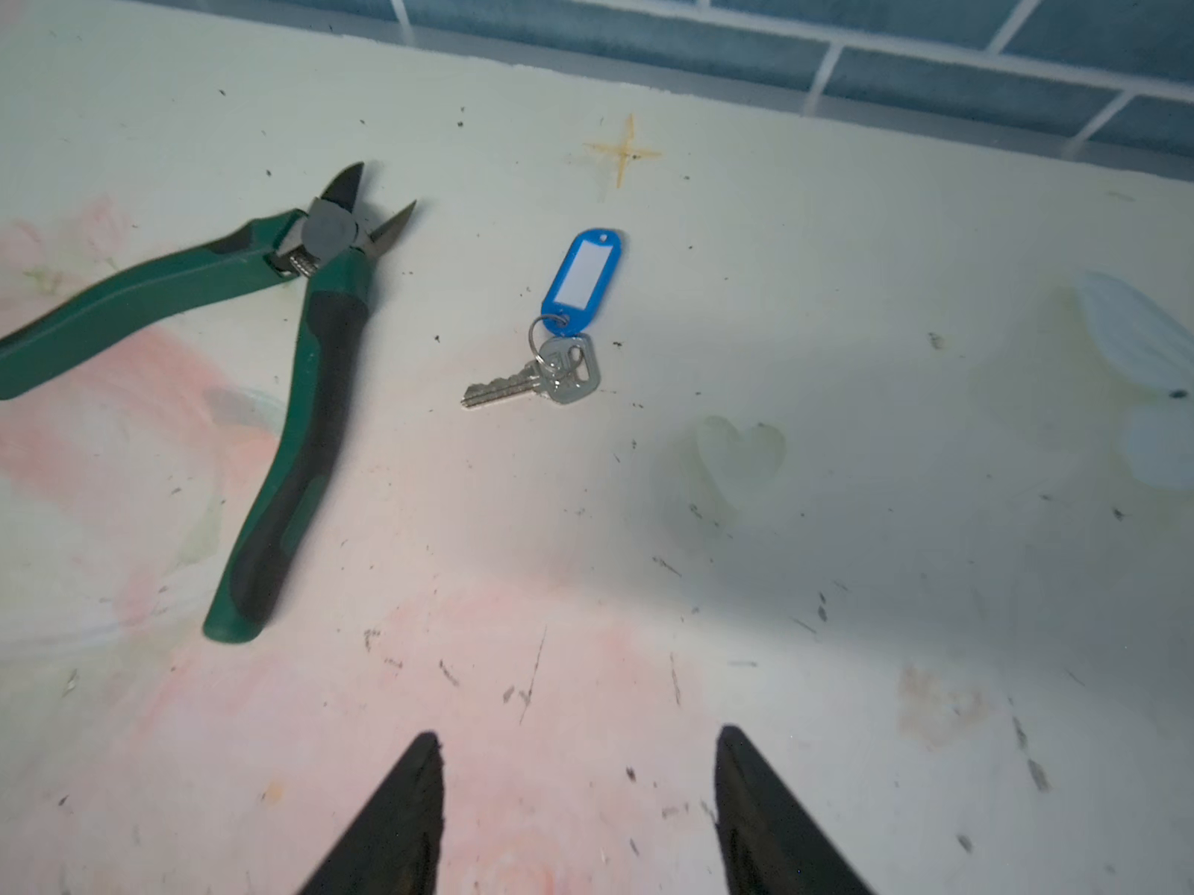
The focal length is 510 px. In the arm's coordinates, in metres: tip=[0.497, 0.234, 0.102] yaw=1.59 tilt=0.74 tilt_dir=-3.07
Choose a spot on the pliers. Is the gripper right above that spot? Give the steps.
Pliers: at (308, 388)
Going straight down, the gripper lands at: (579, 694)
Offset right in the picture ≈ -0.096 m
Offset up in the picture ≈ 0.099 m
Picture right, in the arm's axes = (cos(yaw), sin(yaw)) = (cos(1.59), sin(1.59)) = (-0.019, 1.000)
Picture up, in the arm's axes = (-sin(yaw), cos(yaw)) = (-1.000, -0.019)
Move = offset right × picture right + offset up × picture up = -0.096 × (-0.019, 1.000) + 0.099 × (-1.000, -0.019) = (-0.097, -0.098) m
New position = tip + move = (0.497, 0.234) + (-0.097, -0.098) = (0.400, 0.136) m
Length of the move = √((-0.097)² + (-0.098)²) = 0.138 m
Lined up (within 0.02 m)? 0.138 ≥ 0.02, so no
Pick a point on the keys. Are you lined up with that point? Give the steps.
Keys: at (568, 364)
Going straight down, the gripper lands at: (579, 694)
Offset right in the picture ≈ -0.003 m
Offset up in the picture ≈ 0.114 m
Picture right, in the arm's axes = (cos(yaw), sin(yaw)) = (cos(1.59), sin(1.59)) = (-0.019, 1.000)
Picture up, in the arm's axes = (-sin(yaw), cos(yaw)) = (-1.000, -0.019)
Move = offset right × picture right + offset up × picture up = -0.003 × (-0.019, 1.000) + 0.114 × (-1.000, -0.019) = (-0.114, -0.005) m
New position = tip + move = (0.497, 0.234) + (-0.114, -0.005) = (0.383, 0.229) m
Length of the move = √((-0.114)² + (-0.005)²) = 0.114 m
Lined up (within 0.02 m)? 0.114 ≥ 0.02, so no
